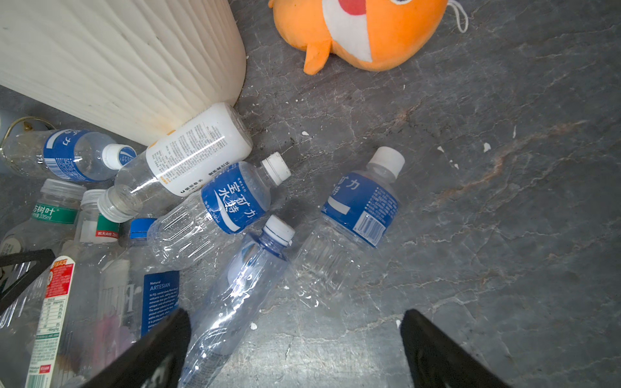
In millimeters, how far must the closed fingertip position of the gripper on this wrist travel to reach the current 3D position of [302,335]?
175

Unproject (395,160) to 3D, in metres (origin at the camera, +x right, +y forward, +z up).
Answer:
(0.097, 0.213, 0.030)

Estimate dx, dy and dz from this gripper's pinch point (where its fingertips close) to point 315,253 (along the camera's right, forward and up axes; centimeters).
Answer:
(2.2, 13.9, -0.9)

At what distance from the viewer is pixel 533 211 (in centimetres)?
22.6

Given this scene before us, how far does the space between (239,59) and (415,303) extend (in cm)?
34.9

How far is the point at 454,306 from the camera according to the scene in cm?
22.2

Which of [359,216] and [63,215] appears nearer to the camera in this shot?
[359,216]

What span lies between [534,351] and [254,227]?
30.2 cm

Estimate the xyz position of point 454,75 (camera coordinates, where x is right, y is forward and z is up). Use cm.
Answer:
(19.4, 26.5, 13.6)

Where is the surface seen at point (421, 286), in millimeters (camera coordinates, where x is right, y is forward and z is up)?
(133, 230, -92)

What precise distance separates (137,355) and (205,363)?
0.567 feet

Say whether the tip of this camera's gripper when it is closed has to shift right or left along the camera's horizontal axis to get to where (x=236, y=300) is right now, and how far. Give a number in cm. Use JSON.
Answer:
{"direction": "left", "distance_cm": 5.6}

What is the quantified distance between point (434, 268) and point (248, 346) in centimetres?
22.0

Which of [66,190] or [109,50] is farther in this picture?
[66,190]

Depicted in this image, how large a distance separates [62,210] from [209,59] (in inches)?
10.22

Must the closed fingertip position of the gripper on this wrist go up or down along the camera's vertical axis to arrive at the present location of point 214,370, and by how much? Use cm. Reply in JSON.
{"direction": "down", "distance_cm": 10.6}

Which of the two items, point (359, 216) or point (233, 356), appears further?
point (233, 356)

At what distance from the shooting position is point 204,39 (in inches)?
8.50

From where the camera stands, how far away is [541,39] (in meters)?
0.256

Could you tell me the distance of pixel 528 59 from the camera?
254 mm

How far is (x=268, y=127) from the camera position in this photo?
0.292m

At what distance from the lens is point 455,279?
0.741ft

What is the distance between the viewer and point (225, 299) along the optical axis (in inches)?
8.26

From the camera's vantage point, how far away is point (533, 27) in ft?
0.852

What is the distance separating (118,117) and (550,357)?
18.55 inches

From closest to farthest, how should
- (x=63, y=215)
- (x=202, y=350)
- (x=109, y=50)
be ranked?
(x=109, y=50) < (x=202, y=350) < (x=63, y=215)

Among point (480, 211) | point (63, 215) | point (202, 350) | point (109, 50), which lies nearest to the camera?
point (109, 50)
